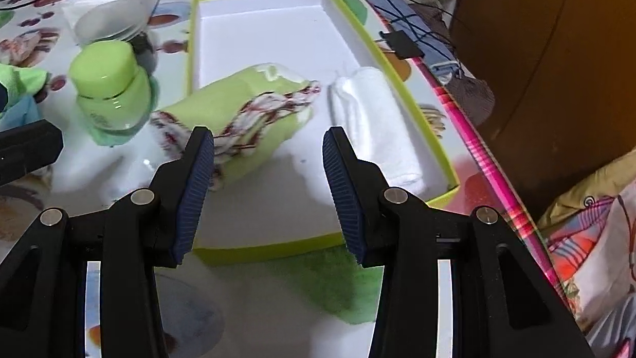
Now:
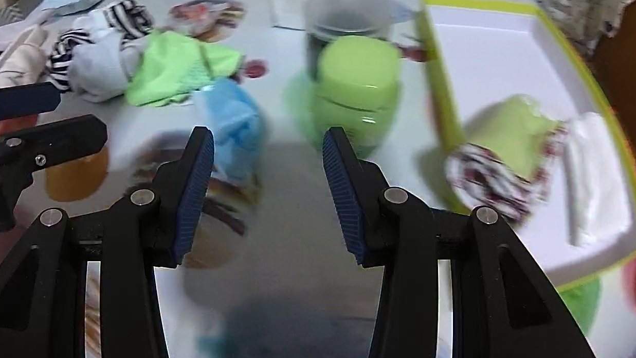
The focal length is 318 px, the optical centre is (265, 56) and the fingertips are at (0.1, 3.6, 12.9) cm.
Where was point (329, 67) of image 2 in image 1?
[73, 70]
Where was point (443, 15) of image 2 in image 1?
[219, 6]
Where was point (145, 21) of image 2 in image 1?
out of view
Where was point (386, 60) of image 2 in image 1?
[117, 55]
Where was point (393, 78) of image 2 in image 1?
[122, 69]
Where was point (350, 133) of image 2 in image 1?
[104, 119]
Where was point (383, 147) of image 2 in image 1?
[142, 127]
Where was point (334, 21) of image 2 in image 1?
[103, 32]
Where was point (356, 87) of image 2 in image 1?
[92, 82]
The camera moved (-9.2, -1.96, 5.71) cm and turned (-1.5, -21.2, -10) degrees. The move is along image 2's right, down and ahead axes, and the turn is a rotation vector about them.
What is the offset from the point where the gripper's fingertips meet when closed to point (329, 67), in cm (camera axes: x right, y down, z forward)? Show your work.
Match in image 1: (73, 70)
Lens distortion: too large to triangulate
Estimated depth ≈ 17.8 cm
Right of the camera = (x - centre x) × depth / focal length = (329 - 265) × 17.8 / 318 = 3.6 cm
Down from the camera = (y - centre y) × depth / focal length = (67 - 56) × 17.8 / 318 = 0.6 cm
From the fingertips = (right, down, depth) - fingertips = (3.6, 0.6, 17.8) - (0.1, 3.6, 12.9) = (3.5, -3.0, 4.9) cm
Is that point where the fingertips would close? no
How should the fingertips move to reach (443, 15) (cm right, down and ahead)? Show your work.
Match in image 1: (219, 6)
Lens distortion: too large to triangulate
Estimated depth ≈ 29.1 cm
Right of the camera ≈ 18.6 cm
Down from the camera ≈ -4.2 cm
From the fingertips = (right, down, depth) - fingertips = (18.6, -4.2, 29.1) - (0.1, 3.6, 12.9) = (18.5, -7.8, 16.2) cm
Is that point where the fingertips would close? no
